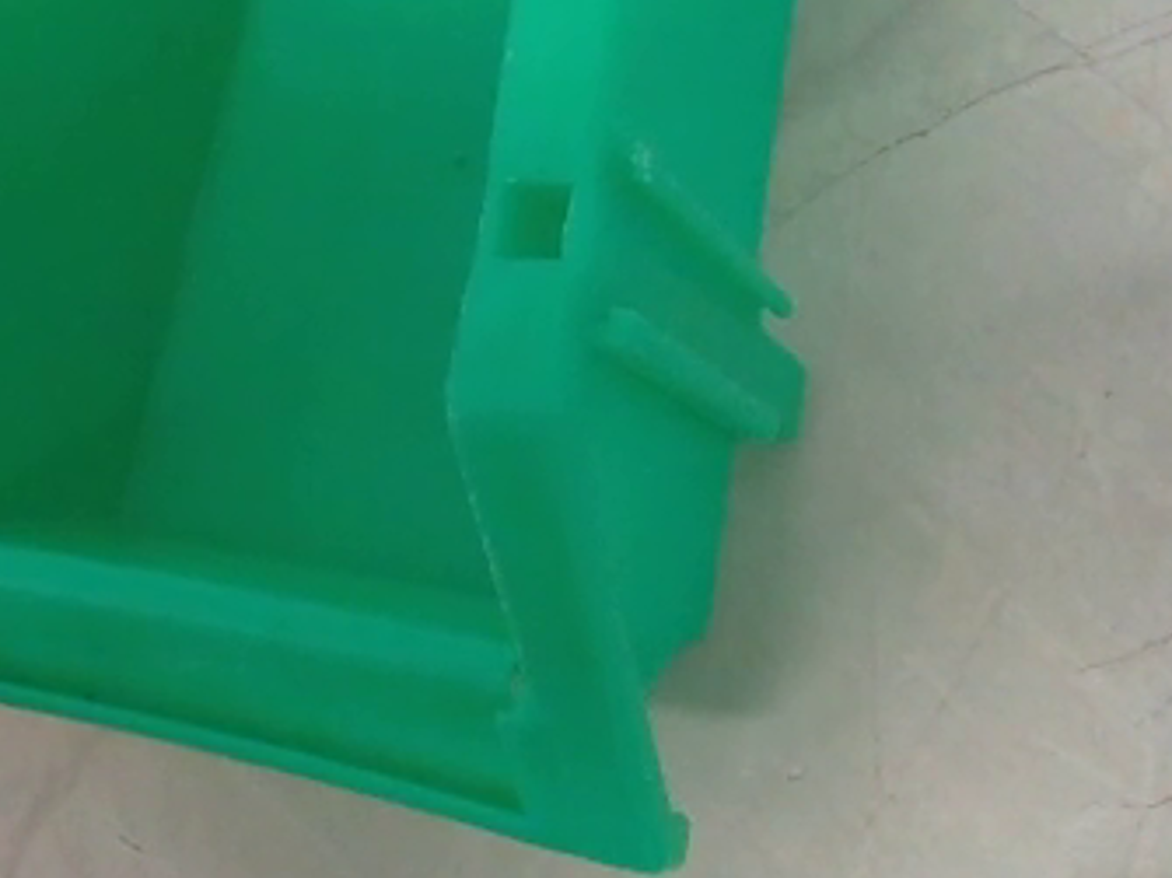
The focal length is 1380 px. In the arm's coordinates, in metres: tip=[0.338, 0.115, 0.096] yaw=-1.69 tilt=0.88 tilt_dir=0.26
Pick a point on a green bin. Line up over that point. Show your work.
Green bin: pixel (638, 162)
Where the gripper would land: (888, 808)
Error right in the image ≈ 0.001 m
Error up in the image ≈ 0.051 m
Image right, in the arm's axes = (cos(yaw), sin(yaw)) = (cos(-1.69), sin(-1.69)) = (-0.119, -0.993)
Image up, in the arm's axes = (-sin(yaw), cos(yaw)) = (0.993, -0.119)
Move = error right · image right + error up · image up = 0.001 · (-0.119, -0.993) + 0.051 · (0.993, -0.119) = (0.051, -0.007) m
Target = tip + move = (0.338, 0.115) + (0.051, -0.007) = (0.389, 0.108) m
Length of the move = √(0.051² + (-0.007)²) = 0.051 m
Lined up before moving (within 0.02 m)? 0.051 ≥ 0.02, so no
